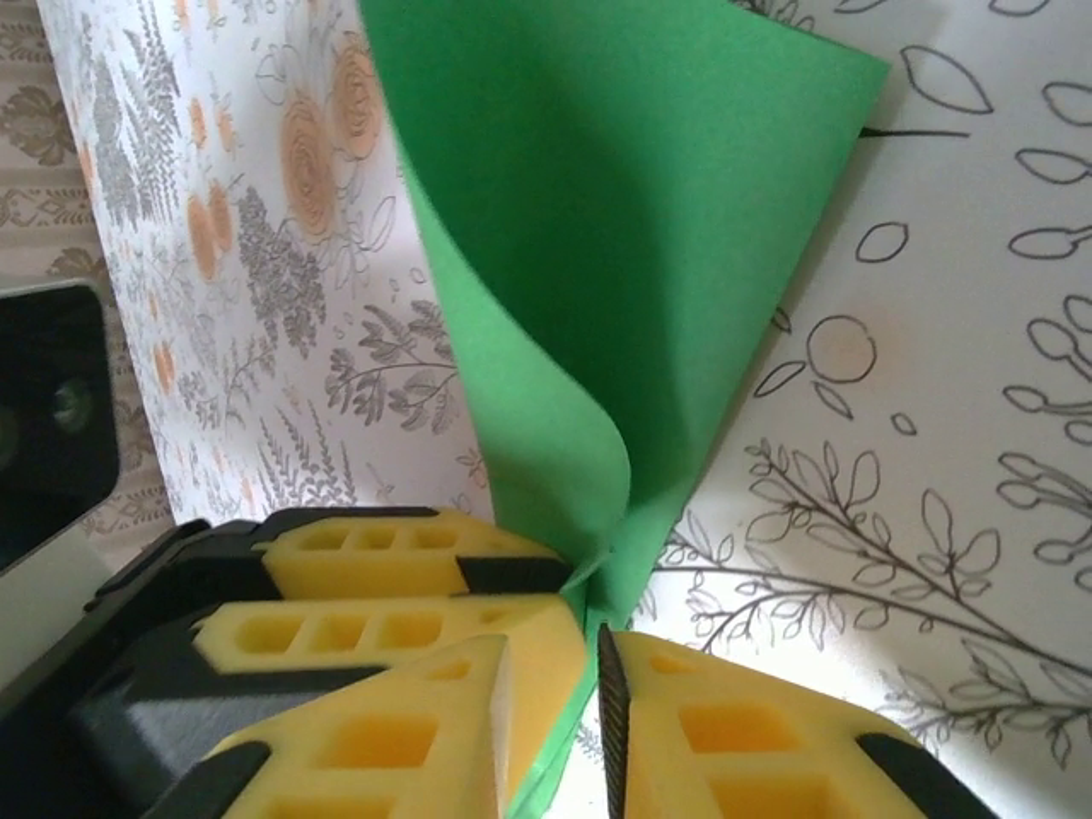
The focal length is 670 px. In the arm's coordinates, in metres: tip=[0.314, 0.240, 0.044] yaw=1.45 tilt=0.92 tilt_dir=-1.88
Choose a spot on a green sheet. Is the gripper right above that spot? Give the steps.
Green sheet: at (623, 166)
Spot straight below the gripper: (703, 586)
Gap right in the picture ≈ -0.014 m
Gap up in the picture ≈ 0.067 m
Picture right, in the arm's axes = (cos(yaw), sin(yaw)) = (cos(1.45), sin(1.45)) = (0.121, 0.993)
Picture up, in the arm's axes = (-sin(yaw), cos(yaw)) = (-0.993, 0.121)
Move = gap right × picture right + gap up × picture up = -0.014 × (0.121, 0.993) + 0.067 × (-0.993, 0.121) = (-0.068, -0.006) m
New position = tip + move = (0.314, 0.240) + (-0.068, -0.006) = (0.246, 0.234) m
Length of the move = √((-0.068)² + (-0.006)²) = 0.068 m
Lined up (within 0.02 m)? 0.068 ≥ 0.02, so no
